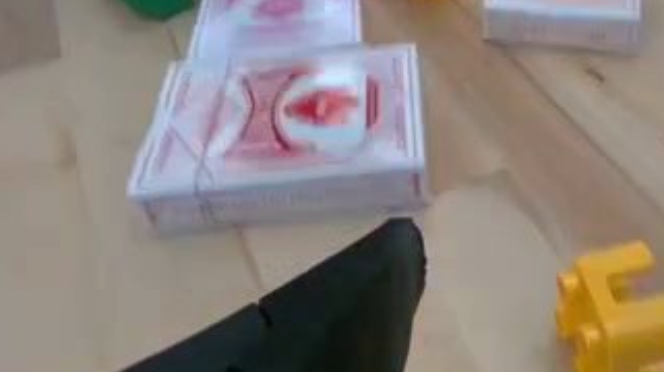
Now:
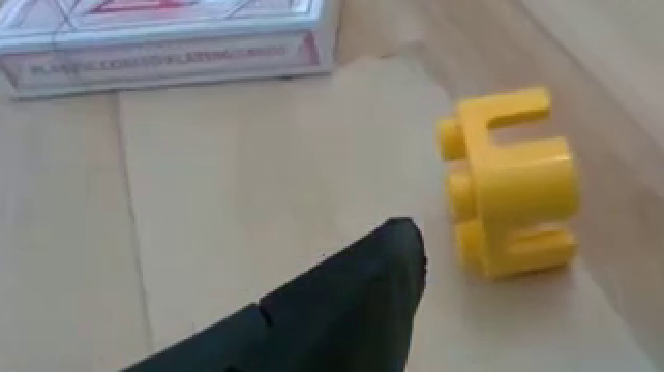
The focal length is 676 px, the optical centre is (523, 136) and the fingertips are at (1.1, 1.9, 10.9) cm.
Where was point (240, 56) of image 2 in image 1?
[353, 195]
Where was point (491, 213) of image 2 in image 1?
[617, 358]
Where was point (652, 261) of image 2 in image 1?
out of view
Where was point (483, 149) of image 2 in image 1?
[608, 305]
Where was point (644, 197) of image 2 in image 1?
out of view
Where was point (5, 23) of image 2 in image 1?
[148, 169]
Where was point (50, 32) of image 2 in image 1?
[192, 178]
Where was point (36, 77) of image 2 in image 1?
[174, 217]
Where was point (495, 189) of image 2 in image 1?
[621, 339]
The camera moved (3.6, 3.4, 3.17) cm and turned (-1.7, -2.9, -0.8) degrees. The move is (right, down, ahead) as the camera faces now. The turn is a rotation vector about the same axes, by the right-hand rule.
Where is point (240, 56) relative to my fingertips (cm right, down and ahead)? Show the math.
Match in image 1: (353, 195)
Lens distortion: small
Without the rotation = (353, 195) rotated by (1.7, 2.9, 0.8) degrees = (389, 172)
Shift in x = 389 - 240 = 149 px
Pixels from centre = 389 - 523 = -134 px
Depth = (focal length * move right - pixels from centre * move ahead) / shift = (676 * 3.6 - (-134) * 3.17) / 149 = (2433.6 - (-424.78)) / 149 = 2858.38 / 149 = 19.2 cm
Right of the camera = (x - centre x) * depth / focal length = (240 - 523) * 19.2 / 676 = -8.0 cm
Down from the camera = (y - centre y) * depth / focal length = (56 - 136) * 19.2 / 676 = -2.3 cm
Offset = (right, down, depth) - fingertips = (-8.0, -2.3, 19.2) - (1.1, 1.9, 10.9) = (-9.1, -4.2, 8.3) cm
Between the fingers? no
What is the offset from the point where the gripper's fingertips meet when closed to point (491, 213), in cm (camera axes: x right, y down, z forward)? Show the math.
Match in image 1: (617, 358)
Lens distortion: small
Without the rotation = (617, 358) rotated by (1.7, 2.9, 0.8) degrees = (648, 339)
Shift in x = 648 - 491 = 157 px
Pixels from centre = 648 - 523 = 125 px
Depth = (focal length * move right - pixels from centre * move ahead) / shift = (676 * 3.6 - 125 * 3.17) / 157 = (2433.6 - 396.25) / 157 = 2037.35 / 157 = 13.0 cm
Right of the camera = (x - centre x) * depth / focal length = (491 - 523) * 13.0 / 676 = -0.6 cm
Down from the camera = (y - centre y) * depth / focal length = (213 - 136) * 13.0 / 676 = 1.5 cm
Offset = (right, down, depth) - fingertips = (-0.6, 1.5, 13.0) - (1.1, 1.9, 10.9) = (-1.7, -0.4, 2.1) cm
Between the fingers? no
